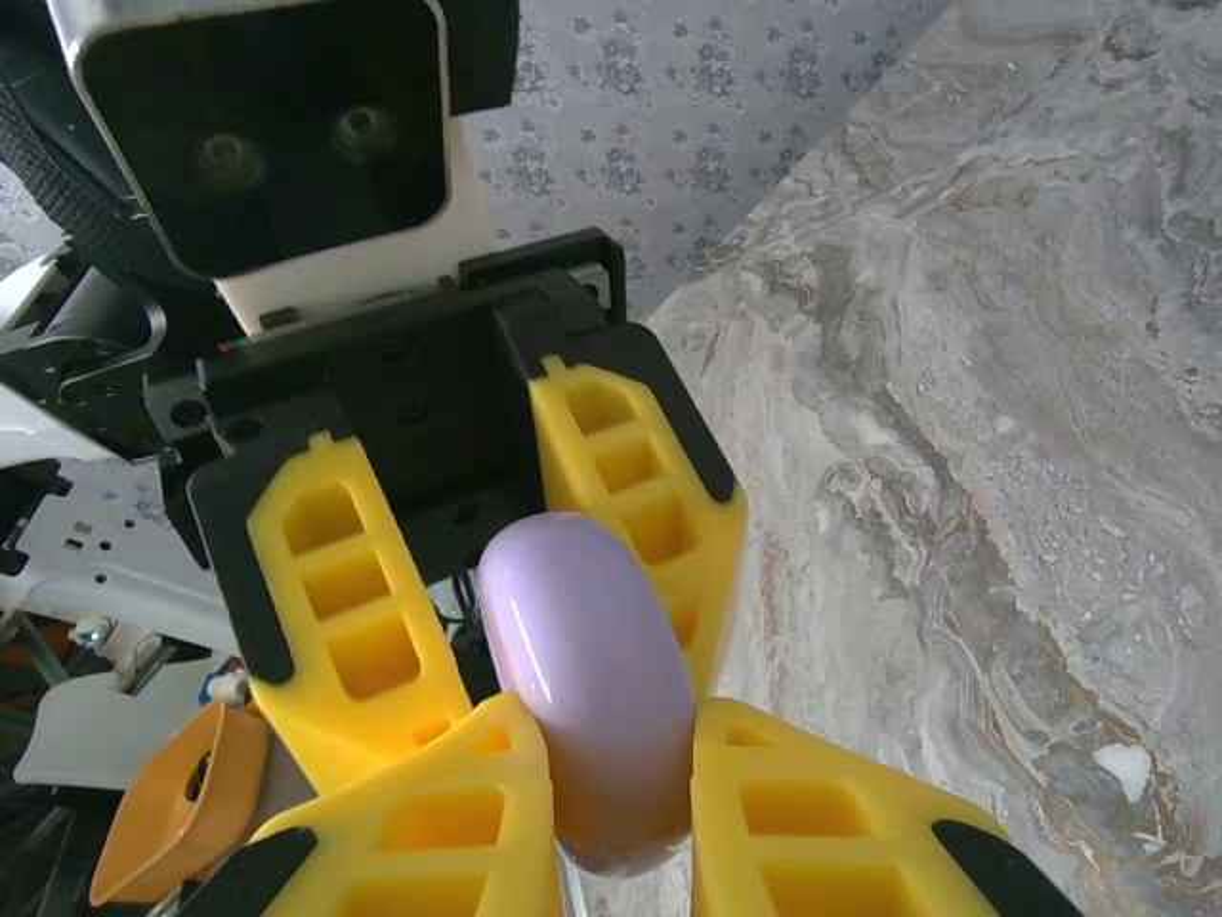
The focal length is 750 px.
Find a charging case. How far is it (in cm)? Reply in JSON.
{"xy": [583, 698], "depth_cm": 8.1}
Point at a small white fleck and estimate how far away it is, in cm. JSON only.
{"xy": [1123, 768], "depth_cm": 29.7}
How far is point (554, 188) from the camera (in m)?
0.675
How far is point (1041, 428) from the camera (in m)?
0.390
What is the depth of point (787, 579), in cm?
45.8
